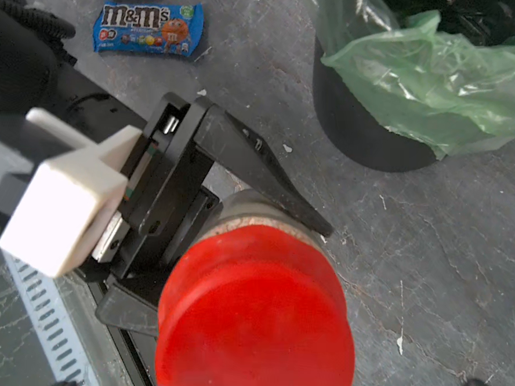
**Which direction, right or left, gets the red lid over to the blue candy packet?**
left

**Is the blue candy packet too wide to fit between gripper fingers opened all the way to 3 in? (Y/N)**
N

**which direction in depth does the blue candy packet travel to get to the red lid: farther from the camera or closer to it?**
closer

